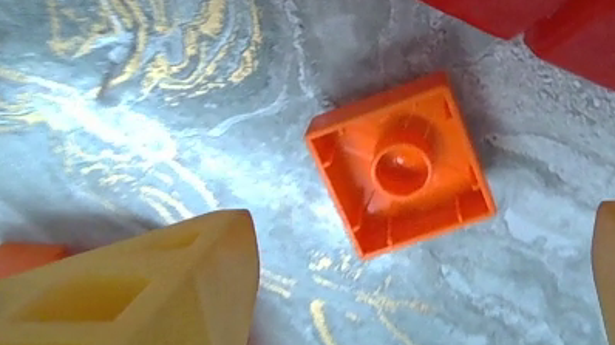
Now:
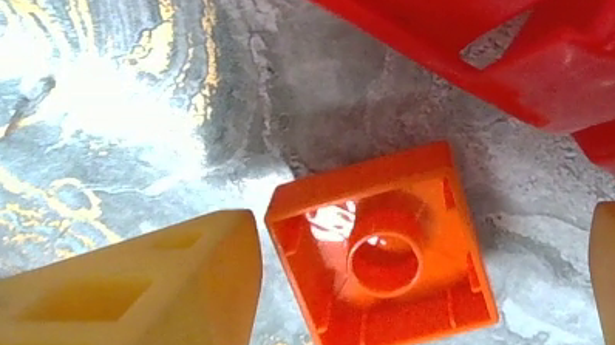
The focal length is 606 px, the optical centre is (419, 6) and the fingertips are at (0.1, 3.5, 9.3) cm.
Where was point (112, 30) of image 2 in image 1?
[177, 3]
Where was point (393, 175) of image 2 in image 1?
[402, 97]
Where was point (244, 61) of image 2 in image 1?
[281, 20]
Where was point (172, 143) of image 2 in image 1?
[228, 91]
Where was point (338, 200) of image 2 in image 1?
[361, 119]
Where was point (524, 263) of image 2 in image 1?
[519, 177]
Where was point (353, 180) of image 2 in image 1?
[371, 104]
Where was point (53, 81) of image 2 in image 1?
[134, 47]
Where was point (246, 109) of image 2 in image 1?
[284, 59]
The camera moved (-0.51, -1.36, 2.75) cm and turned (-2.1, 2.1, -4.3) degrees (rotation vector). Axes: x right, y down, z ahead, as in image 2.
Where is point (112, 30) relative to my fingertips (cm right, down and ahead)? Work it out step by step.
Same point in image 1: (177, 3)
Lens distortion: small
With the camera's turn undone = (177, 3) rotated by (2.1, -2.1, 4.3) degrees = (152, -39)
Parallax in y = -39 - 30 = -69 px
Pixels from centre = -39 - 6 = -45 px
Depth = (focal length * move down - pixels from centre * move ahead) / parallax = (606 * (-1.36) - (-45) * 2.75) / (-69) = (-824.16 - (-123.75)) / (-69) = -700.41 / (-69) = 10.2 cm
Right of the camera = (x - centre x) * depth / focal length = (112 - 419) * 10.2 / 606 = -5.2 cm
Down from the camera = (y - centre y) * depth / focal length = (30 - 6) * 10.2 / 606 = 0.4 cm
From the fingertips = (right, down, depth) - fingertips = (-5.2, 0.4, 10.2) - (0.1, 3.5, 9.3) = (-5.3, -3.1, 0.9) cm
Is that point where the fingertips would close? no
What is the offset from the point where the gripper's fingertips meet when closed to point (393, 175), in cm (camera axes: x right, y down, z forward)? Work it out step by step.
Same point in image 1: (402, 97)
Lens distortion: small
With the camera's turn undone = (402, 97) rotated by (2.1, -2.1, 4.3) degrees = (374, 72)
Parallax in y = 72 - 175 = -103 px
Pixels from centre = 72 - 6 = 66 px
Depth = (focal length * move down - pixels from centre * move ahead) / parallax = (606 * (-1.36) - 66 * 2.75) / (-103) = (-824.16 - 181.5) / (-103) = -1005.66 / (-103) = 9.8 cm
Right of the camera = (x - centre x) * depth / focal length = (393 - 419) * 9.8 / 606 = -0.4 cm
Down from the camera = (y - centre y) * depth / focal length = (175 - 6) * 9.8 / 606 = 2.7 cm
From the fingertips = (right, down, depth) - fingertips = (-0.4, 2.7, 9.8) - (0.1, 3.5, 9.3) = (-0.5, -0.8, 0.5) cm
Is that point where the fingertips would close? maybe
